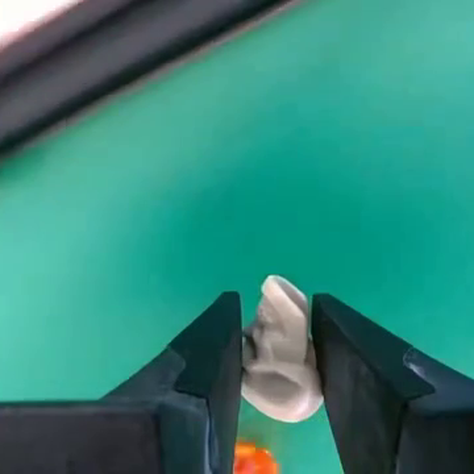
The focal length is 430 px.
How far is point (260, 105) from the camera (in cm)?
11.0
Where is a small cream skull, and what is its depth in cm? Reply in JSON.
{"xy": [277, 362], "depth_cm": 10.2}
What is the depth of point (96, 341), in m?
0.121
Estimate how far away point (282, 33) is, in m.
0.107
